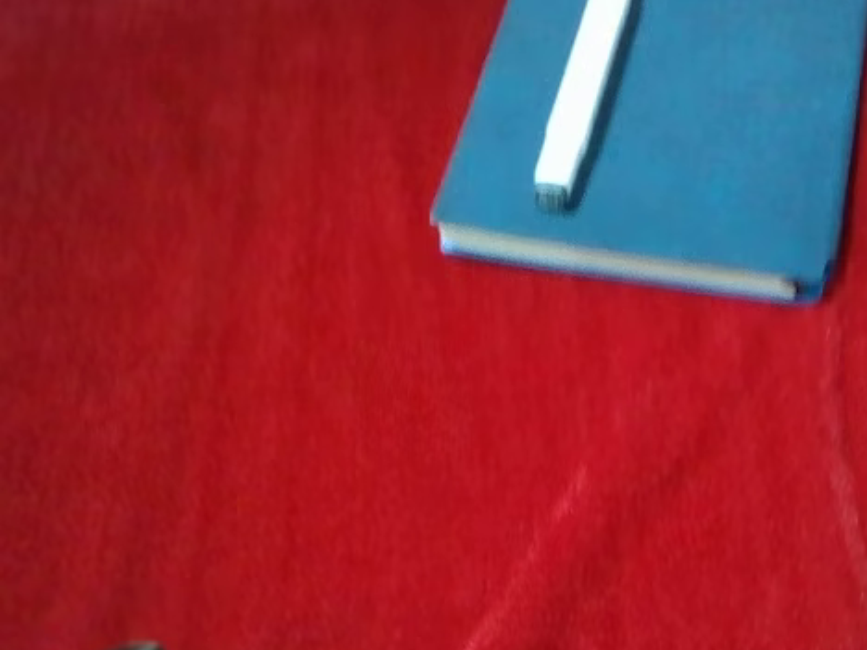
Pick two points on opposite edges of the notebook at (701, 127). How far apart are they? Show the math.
Real span: about 15.7 cm
Edges: (472, 98), (851, 147)
Span in the image = sqrt((851 - 472)^2 + (147 - 98)^2) = 382 px
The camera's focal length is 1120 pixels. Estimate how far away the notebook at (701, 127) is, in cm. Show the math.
Depth = focal length * real span / span in the image = 1120 * 15.7 / 382 = 46.0 cm
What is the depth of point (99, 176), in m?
0.484
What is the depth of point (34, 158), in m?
0.491
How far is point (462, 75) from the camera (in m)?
0.506
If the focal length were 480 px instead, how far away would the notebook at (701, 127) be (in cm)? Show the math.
Depth = focal length * real span / span in the image = 480 * 15.7 / 382 = 19.7 cm
